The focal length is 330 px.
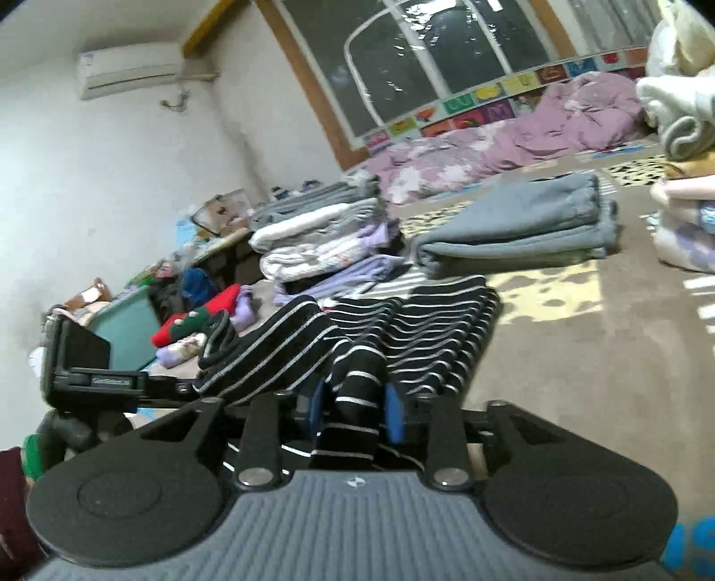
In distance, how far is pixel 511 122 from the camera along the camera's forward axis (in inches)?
48.09

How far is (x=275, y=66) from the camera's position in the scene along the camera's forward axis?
1761mm

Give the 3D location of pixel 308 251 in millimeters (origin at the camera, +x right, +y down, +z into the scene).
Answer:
(-80, -89, 582)

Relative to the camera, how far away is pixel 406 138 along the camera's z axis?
1.597m

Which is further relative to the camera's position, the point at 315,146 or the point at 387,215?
the point at 315,146

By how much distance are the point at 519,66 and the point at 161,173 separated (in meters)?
2.096

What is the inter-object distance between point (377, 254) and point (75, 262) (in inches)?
66.49

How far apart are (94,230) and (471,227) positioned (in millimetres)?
1893

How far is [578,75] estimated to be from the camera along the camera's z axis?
0.970 meters

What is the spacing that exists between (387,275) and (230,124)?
7.639 feet

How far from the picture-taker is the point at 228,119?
2.151m

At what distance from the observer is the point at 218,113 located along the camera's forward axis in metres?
2.085

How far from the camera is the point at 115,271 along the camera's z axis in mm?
1476

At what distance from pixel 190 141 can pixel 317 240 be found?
197.0 cm

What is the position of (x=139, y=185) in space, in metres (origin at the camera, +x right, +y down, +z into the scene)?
(-1.286, -0.703, 1.614)

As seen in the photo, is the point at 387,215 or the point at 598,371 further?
the point at 387,215

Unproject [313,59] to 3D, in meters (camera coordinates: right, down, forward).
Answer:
(-0.251, -1.504, 1.654)

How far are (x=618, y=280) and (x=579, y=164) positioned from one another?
747 millimetres

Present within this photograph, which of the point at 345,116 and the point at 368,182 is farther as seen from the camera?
the point at 345,116

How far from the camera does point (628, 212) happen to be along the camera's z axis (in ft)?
1.059

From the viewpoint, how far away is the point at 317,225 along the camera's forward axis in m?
0.556

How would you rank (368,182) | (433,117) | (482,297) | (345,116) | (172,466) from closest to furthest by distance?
(172,466) < (482,297) < (368,182) < (433,117) < (345,116)

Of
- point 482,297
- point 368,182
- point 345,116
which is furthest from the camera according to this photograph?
point 345,116
